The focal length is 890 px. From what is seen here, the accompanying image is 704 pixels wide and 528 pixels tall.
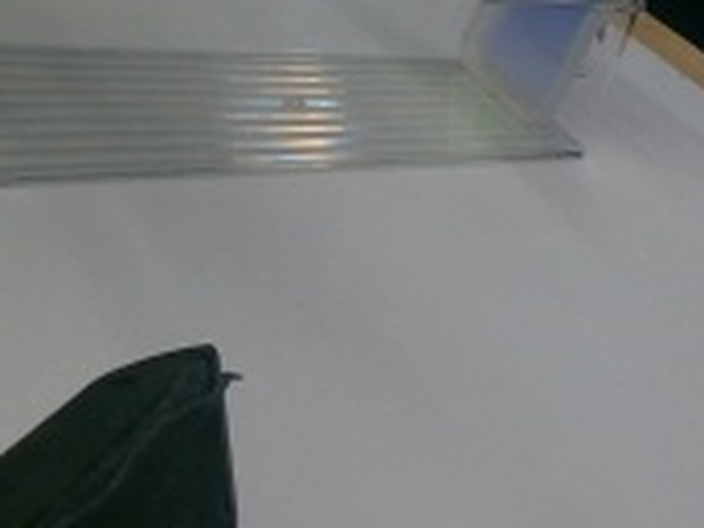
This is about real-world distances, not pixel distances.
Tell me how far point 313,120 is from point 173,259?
4.36 inches

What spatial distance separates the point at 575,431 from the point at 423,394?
46 millimetres

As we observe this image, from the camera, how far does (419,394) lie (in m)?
0.26

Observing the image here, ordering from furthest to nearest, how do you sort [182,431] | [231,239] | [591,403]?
[231,239], [591,403], [182,431]

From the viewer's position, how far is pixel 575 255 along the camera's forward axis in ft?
1.10

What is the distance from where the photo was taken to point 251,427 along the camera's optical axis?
0.24m

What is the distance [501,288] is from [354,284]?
52 millimetres

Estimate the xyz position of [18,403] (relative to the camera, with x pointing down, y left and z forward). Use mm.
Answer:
(35, 80, 238)

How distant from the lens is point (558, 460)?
246 millimetres

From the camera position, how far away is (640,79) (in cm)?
49.9

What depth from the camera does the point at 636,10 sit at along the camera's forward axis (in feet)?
1.19

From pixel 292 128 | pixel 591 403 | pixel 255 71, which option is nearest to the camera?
pixel 591 403

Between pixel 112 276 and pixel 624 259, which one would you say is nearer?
pixel 112 276

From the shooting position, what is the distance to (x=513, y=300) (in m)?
0.30

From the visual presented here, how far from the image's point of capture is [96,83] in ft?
1.22

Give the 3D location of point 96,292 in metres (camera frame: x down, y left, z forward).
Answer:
(0.009, 0.071, 0.275)

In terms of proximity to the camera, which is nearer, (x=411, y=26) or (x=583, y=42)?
(x=583, y=42)

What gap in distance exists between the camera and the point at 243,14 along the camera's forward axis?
1.352 ft

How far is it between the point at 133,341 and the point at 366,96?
0.610 ft

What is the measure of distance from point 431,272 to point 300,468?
0.10 metres

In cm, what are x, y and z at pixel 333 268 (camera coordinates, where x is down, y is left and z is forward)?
(0.2, 0.5, 30.3)

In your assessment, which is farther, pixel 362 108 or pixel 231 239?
pixel 362 108

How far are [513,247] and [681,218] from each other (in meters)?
0.09
